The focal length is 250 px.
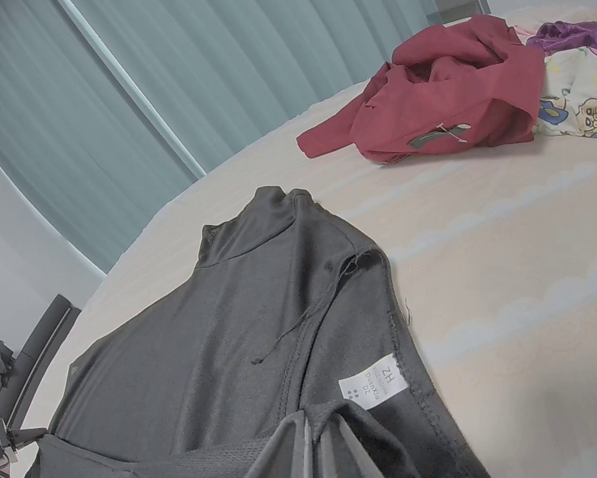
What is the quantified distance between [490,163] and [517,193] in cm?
5.0

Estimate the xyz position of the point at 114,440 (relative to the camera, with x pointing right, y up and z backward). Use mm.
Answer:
(-180, -182, -159)

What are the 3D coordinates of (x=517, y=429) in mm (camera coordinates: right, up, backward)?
(87, -70, -60)

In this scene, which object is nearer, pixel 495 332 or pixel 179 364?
pixel 495 332

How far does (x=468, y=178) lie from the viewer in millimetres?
186

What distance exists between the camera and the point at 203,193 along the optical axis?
869mm

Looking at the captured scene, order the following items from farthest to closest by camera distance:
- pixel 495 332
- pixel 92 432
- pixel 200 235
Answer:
1. pixel 200 235
2. pixel 92 432
3. pixel 495 332

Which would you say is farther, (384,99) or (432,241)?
(384,99)

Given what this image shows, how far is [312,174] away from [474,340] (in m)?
0.325

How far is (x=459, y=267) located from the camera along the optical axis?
133 mm

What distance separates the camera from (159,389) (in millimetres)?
184

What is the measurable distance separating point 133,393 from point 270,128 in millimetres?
1522

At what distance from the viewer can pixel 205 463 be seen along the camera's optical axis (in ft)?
0.340

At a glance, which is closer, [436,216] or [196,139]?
[436,216]

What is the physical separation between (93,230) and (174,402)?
8.077 ft

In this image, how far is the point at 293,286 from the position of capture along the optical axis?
183 mm

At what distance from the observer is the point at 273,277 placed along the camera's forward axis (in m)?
0.218

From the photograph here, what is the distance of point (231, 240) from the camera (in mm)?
337

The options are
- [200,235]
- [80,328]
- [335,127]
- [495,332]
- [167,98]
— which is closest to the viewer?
[495,332]

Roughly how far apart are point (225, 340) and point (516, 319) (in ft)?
0.644

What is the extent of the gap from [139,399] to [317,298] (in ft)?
0.656

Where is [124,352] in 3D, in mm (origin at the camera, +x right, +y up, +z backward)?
(-243, -146, -282)

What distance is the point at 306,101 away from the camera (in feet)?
4.560
